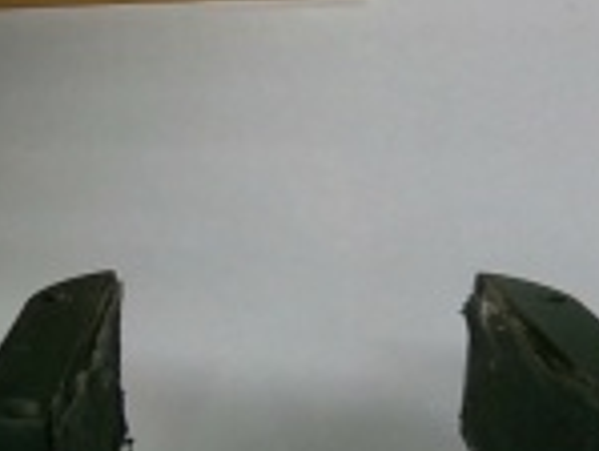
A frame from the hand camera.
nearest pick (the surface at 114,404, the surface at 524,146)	The surface at 114,404.
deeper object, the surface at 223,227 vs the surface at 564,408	The surface at 223,227.
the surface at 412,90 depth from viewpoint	177 millimetres.
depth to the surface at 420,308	142 millimetres.
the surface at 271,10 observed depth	200 millimetres.
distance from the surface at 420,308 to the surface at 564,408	67 millimetres.
